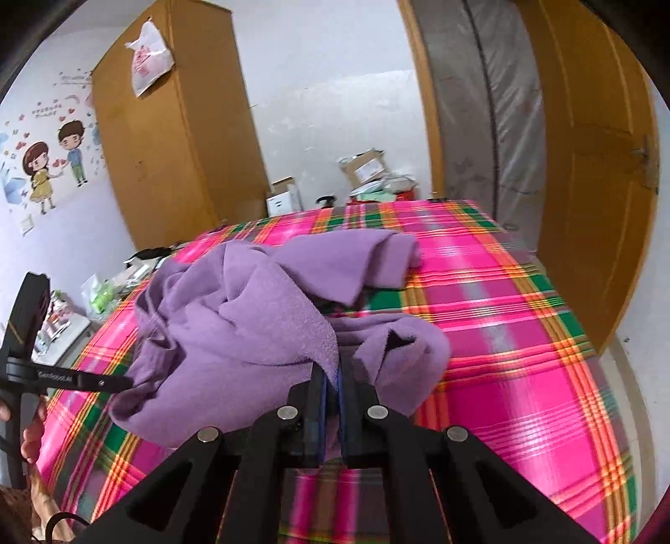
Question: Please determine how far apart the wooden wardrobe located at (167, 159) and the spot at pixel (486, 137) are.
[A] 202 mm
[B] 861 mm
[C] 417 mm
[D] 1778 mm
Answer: [D] 1778 mm

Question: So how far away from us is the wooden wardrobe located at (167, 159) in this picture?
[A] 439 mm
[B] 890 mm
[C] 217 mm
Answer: [B] 890 mm

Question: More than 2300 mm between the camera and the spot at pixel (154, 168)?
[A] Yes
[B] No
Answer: [B] No

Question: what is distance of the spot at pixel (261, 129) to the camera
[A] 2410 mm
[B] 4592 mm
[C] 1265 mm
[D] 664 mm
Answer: [C] 1265 mm

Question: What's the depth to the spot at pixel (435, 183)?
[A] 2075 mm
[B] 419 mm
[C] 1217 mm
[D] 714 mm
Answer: [C] 1217 mm

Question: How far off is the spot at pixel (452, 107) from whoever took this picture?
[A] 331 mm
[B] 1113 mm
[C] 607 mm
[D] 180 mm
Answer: [B] 1113 mm

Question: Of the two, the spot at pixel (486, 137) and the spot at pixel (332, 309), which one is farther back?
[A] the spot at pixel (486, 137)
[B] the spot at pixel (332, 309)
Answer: [A] the spot at pixel (486, 137)

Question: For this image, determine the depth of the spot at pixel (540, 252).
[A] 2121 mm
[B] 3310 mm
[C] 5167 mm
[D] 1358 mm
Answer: [D] 1358 mm

